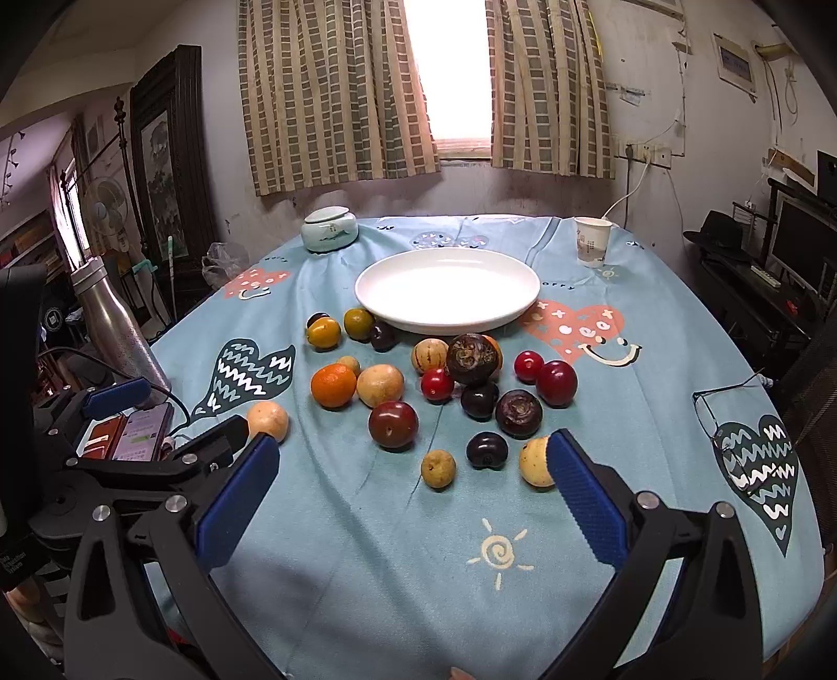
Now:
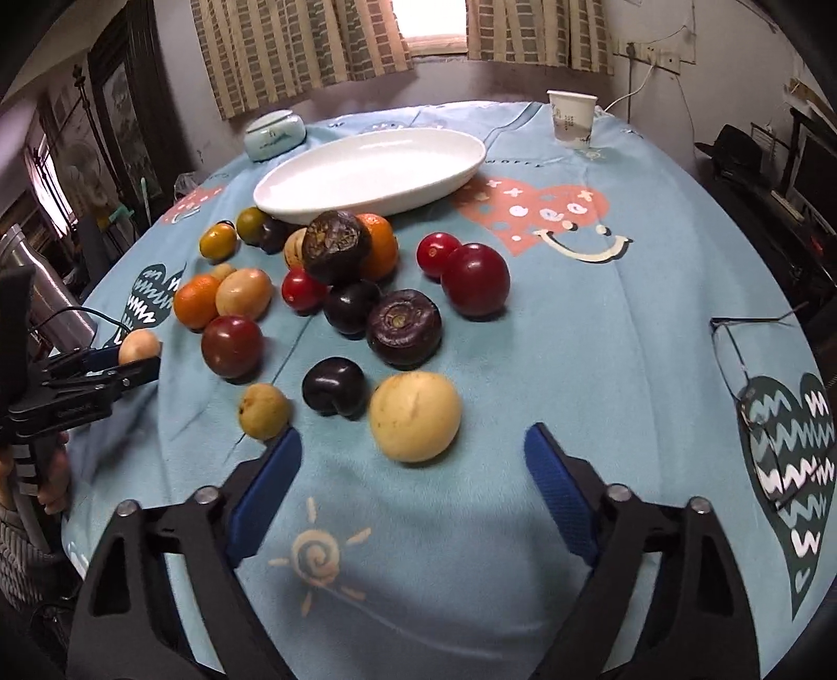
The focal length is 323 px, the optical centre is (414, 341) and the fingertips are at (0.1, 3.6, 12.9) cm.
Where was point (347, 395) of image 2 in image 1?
[500, 454]
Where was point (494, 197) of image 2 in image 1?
[546, 317]
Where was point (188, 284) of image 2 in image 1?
[323, 370]
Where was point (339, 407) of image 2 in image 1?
[495, 462]
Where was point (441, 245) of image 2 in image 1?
[532, 360]
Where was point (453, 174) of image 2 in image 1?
[527, 305]
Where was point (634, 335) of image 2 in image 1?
[649, 411]
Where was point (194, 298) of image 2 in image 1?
[338, 384]
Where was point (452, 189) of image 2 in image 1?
[521, 313]
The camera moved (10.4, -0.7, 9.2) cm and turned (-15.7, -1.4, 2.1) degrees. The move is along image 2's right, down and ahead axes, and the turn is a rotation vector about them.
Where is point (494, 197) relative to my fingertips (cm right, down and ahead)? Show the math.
Same point in image 1: (546, 317)
Lens distortion: too large to triangulate
Depth ≈ 27.5 cm
Right of the camera ≈ 7.5 cm
Down from the camera ≈ -13.6 cm
From the fingertips = (right, down, depth) - fingertips = (7.5, -13.6, 27.5) - (0.1, 3.6, 12.9) = (7.4, -17.2, 14.6) cm
Would the fingertips close on that exact spot? no
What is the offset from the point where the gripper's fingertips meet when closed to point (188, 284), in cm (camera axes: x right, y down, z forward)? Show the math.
Same point in image 1: (323, 370)
Lens distortion: too large to triangulate
Depth ≈ 20.8 cm
Right of the camera ≈ -18.1 cm
Down from the camera ≈ -4.5 cm
From the fingertips = (right, down, depth) - fingertips = (-18.1, -4.5, 20.8) - (0.1, 3.6, 12.9) = (-18.2, -8.1, 7.9) cm
Would the fingertips close on that exact spot? no
